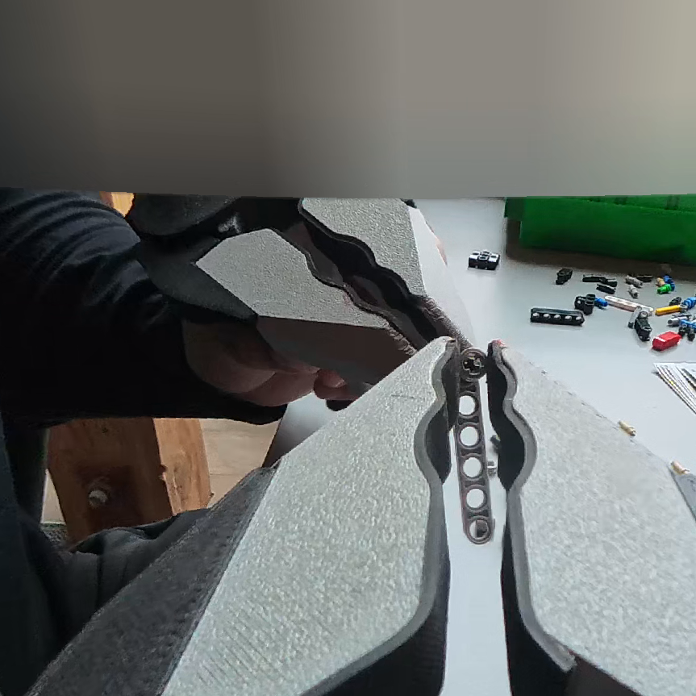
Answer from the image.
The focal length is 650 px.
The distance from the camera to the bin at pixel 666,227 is 0.562 m.
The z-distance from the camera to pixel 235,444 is 1.529 m.
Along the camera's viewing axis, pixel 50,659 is 0.260 m out.
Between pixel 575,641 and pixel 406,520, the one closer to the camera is pixel 575,641.
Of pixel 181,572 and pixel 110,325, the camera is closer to pixel 181,572.
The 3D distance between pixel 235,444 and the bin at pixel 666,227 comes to 1.153 m.
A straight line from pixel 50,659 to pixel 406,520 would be 0.230 m long.
